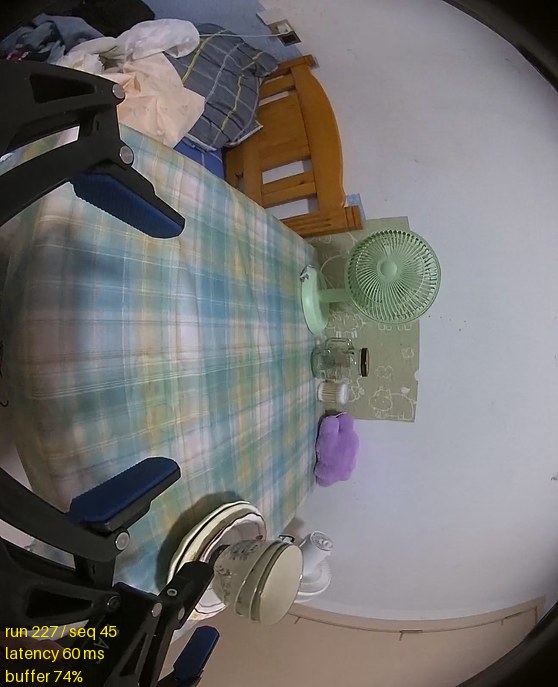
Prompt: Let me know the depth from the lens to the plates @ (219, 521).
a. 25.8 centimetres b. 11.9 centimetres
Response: a.

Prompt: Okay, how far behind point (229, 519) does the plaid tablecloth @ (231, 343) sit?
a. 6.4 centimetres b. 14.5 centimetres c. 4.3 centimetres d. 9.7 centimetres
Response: d.

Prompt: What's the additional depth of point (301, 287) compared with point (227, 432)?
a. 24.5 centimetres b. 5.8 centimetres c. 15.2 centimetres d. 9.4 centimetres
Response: a.

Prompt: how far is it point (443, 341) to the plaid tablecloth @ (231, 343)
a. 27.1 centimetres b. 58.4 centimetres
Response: b.

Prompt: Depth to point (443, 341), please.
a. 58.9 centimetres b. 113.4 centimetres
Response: a.

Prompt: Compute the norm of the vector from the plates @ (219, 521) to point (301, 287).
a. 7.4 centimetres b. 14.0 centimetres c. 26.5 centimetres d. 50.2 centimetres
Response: d.

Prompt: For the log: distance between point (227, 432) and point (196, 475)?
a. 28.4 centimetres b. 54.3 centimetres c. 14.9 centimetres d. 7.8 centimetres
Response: d.

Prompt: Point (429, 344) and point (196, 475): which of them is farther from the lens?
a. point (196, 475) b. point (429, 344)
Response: b.

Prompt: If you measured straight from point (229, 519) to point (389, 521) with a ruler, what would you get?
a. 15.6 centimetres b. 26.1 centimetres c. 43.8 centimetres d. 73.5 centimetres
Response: d.

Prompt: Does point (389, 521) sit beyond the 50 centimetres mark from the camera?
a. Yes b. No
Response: a.

